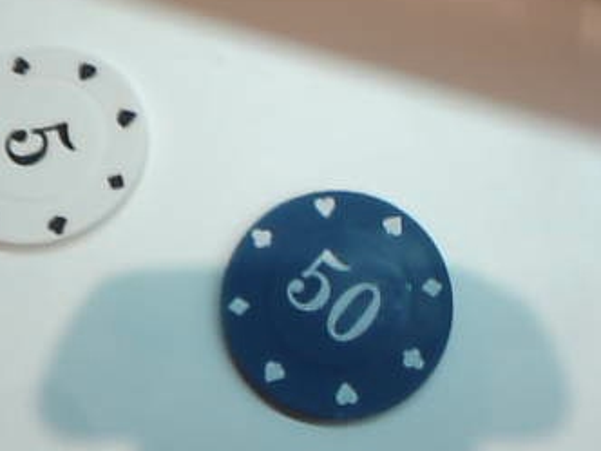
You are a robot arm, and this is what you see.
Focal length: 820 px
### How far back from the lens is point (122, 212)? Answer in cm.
Approx. 14.4 cm.

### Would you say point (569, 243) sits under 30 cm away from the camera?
Yes.

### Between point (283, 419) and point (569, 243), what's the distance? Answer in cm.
Approx. 5.7 cm.

